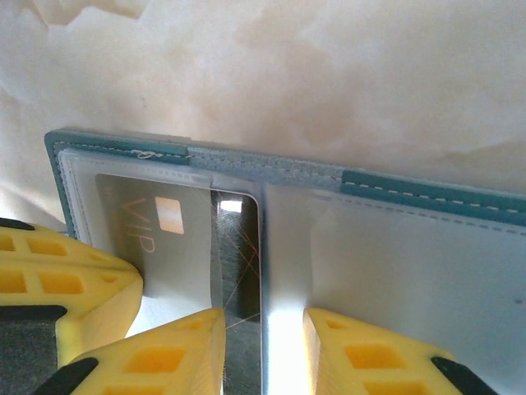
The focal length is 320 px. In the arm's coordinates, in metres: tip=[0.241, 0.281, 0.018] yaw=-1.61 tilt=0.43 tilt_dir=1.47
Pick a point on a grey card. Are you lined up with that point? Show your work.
Grey card: at (149, 223)
Spot straight below the gripper: (272, 311)
Offset right in the image ≈ -0.042 m
Offset up in the image ≈ 0.021 m
Image right, in the arm's axes = (cos(yaw), sin(yaw)) = (cos(-1.61), sin(-1.61)) = (-0.039, -0.999)
Image up, in the arm's axes = (-sin(yaw), cos(yaw)) = (0.999, -0.039)
Move = offset right · image right + offset up · image up = -0.042 · (-0.039, -0.999) + 0.021 · (0.999, -0.039) = (0.023, 0.041) m
New position = tip + move = (0.241, 0.281) + (0.023, 0.041) = (0.264, 0.322) m
Distance to move = √(0.023² + 0.041²) = 0.047 m
Lined up (within 0.02 m)? 0.047 ≥ 0.02, so no
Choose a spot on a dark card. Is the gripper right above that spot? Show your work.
Dark card: at (239, 248)
Spot straight below the gripper: (272, 311)
Offset right in the image ≈ -0.010 m
Offset up in the image ≈ 0.021 m
Image right, in the arm's axes = (cos(yaw), sin(yaw)) = (cos(-1.61), sin(-1.61)) = (-0.039, -0.999)
Image up, in the arm's axes = (-sin(yaw), cos(yaw)) = (0.999, -0.039)
Move = offset right · image right + offset up · image up = -0.010 · (-0.039, -0.999) + 0.021 · (0.999, -0.039) = (0.021, 0.009) m
New position = tip + move = (0.241, 0.281) + (0.021, 0.009) = (0.262, 0.290) m
Distance to move = √(0.021² + 0.009²) = 0.023 m
Lined up (within 0.02 m)? 0.023 ≥ 0.02, so no
